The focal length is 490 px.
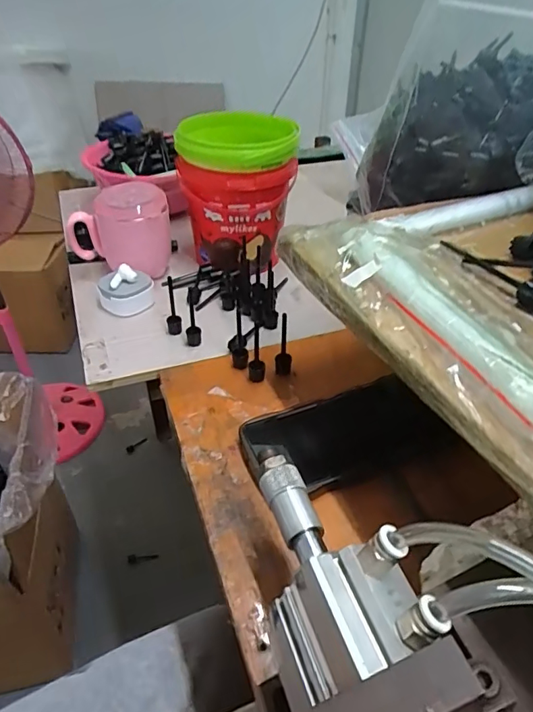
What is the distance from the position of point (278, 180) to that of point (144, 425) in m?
0.96

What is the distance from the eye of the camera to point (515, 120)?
397 millimetres

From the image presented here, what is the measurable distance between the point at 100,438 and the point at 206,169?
38.94 inches

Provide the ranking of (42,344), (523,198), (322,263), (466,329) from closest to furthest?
(466,329) → (322,263) → (523,198) → (42,344)

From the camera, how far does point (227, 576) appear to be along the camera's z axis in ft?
1.01

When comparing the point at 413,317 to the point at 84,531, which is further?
the point at 84,531

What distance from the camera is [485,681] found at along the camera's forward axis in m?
0.20

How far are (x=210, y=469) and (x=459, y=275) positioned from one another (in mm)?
222

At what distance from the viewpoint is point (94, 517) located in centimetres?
115.0

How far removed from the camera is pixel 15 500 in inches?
25.70

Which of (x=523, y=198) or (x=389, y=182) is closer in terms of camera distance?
(x=523, y=198)

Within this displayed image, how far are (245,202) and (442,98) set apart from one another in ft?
0.69

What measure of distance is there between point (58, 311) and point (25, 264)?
0.583 feet

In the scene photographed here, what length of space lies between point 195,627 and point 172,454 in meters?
0.81

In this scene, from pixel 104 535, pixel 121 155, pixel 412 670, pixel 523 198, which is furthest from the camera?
pixel 104 535

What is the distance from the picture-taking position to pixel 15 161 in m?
0.95

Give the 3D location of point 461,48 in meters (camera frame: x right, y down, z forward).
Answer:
(0.197, -0.310, 0.497)

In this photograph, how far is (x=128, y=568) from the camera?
41.35 inches

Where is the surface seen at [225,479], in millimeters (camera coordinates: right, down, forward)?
(-30, 91, 366)

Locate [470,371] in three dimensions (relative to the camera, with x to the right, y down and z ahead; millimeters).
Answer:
(100, 8, 241)

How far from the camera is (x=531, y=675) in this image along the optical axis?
223 mm

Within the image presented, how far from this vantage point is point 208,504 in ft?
1.14

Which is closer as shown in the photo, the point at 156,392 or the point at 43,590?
the point at 43,590
